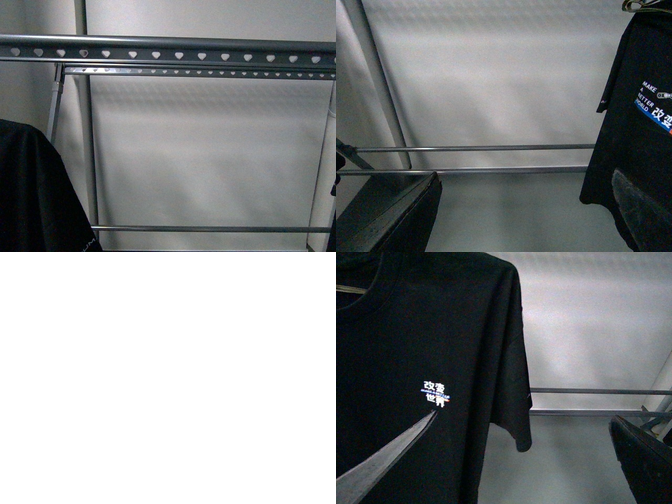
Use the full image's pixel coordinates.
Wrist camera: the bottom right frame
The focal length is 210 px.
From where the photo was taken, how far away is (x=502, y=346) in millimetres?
300

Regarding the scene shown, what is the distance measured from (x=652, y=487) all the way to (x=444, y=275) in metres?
0.279

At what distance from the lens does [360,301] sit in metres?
0.240

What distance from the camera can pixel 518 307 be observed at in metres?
0.282

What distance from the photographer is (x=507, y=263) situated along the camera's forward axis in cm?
26.9

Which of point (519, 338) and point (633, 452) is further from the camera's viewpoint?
point (519, 338)

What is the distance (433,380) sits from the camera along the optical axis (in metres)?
0.312

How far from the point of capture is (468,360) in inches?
11.52

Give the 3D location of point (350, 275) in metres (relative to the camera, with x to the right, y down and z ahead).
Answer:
(-0.189, -0.130, 0.256)

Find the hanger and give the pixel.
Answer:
[349,288]

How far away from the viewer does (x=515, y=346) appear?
301mm

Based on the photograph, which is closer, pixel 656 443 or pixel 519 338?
pixel 656 443

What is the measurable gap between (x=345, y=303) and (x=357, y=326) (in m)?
0.037

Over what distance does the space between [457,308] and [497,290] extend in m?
0.056

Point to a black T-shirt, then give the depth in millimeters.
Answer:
(430,346), 286 millimeters

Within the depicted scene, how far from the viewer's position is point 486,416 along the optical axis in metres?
0.332

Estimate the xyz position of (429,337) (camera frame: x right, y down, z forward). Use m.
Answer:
(-0.099, -0.058, 0.279)

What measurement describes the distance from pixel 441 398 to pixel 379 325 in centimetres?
12.8

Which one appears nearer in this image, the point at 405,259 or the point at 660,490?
the point at 660,490
